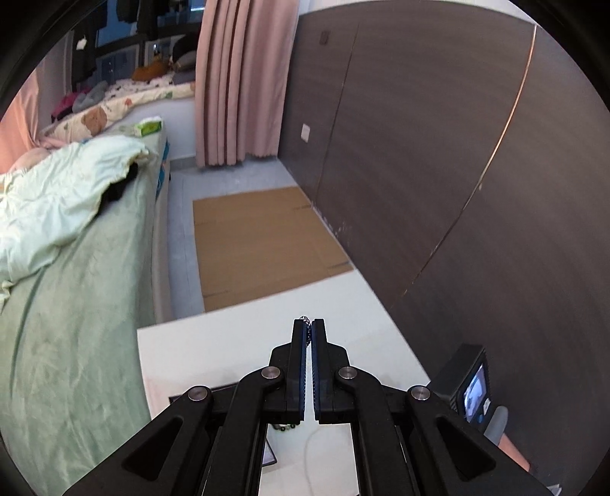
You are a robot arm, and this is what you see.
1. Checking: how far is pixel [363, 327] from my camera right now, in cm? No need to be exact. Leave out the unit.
39
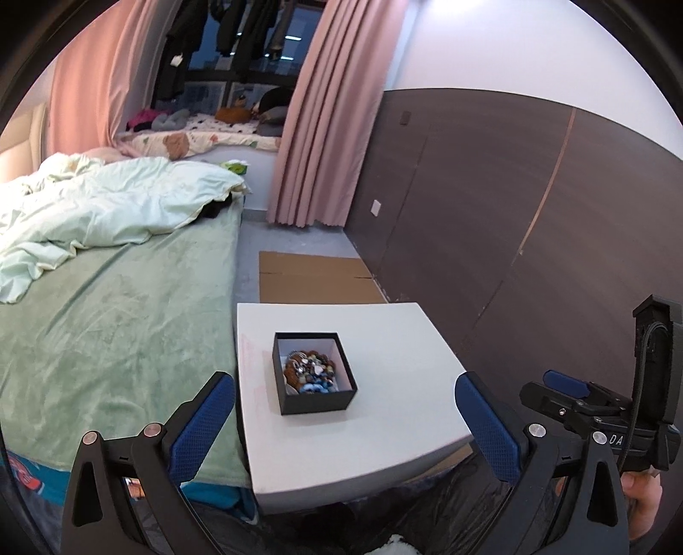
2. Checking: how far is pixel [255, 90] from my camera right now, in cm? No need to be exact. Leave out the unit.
188
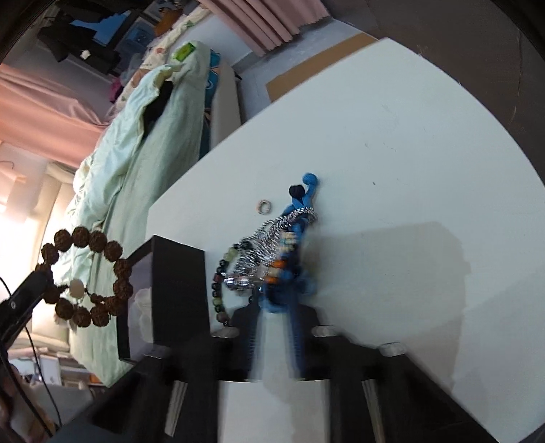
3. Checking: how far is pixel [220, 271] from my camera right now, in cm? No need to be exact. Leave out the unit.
19
